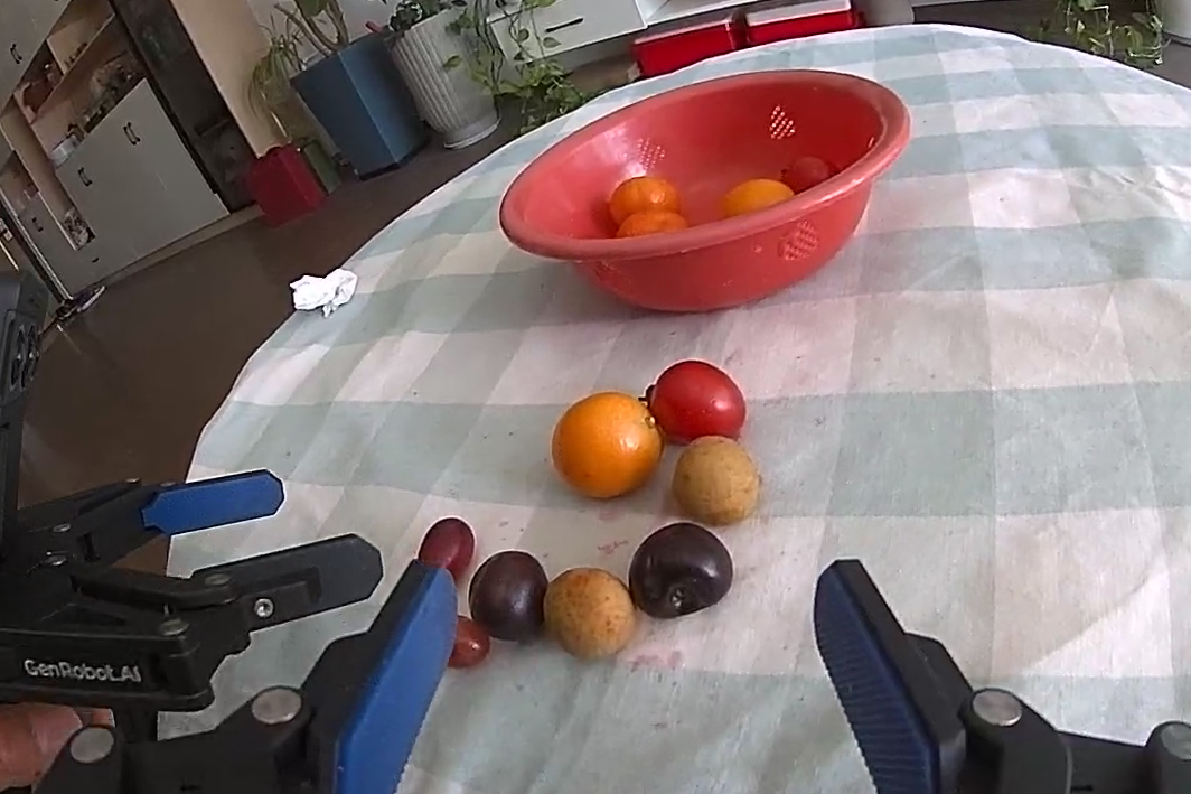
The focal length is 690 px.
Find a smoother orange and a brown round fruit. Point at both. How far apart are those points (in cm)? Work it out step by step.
Smoother orange: pixel (606, 439), depth: about 22.5 cm
Brown round fruit: pixel (587, 600), depth: about 18.8 cm
Offset across the image: about 4.4 cm
Depth offset = 22.5 - 18.8 = 3.7 cm
Straight-line distance = sqrt(offset across the image^2 + depth offset^2) = sqrt(4.4^2 + 3.7^2) = 5.7 cm
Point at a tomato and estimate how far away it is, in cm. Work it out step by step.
Location: (693, 399)
Edges: (648, 406), (742, 395)
Size in pixels = sqrt((742 - 648)^2 + (406 - 395)^2) = 95 px
Physical size: about 3.3 cm
Distance = focal length * physical size / size in pixels = 690 * 3.3 / 95 = 24.0 cm
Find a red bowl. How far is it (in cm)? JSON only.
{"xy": [712, 136], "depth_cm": 37.9}
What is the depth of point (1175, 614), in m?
0.134
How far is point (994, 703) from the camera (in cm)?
7.1
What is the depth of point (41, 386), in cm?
297.6
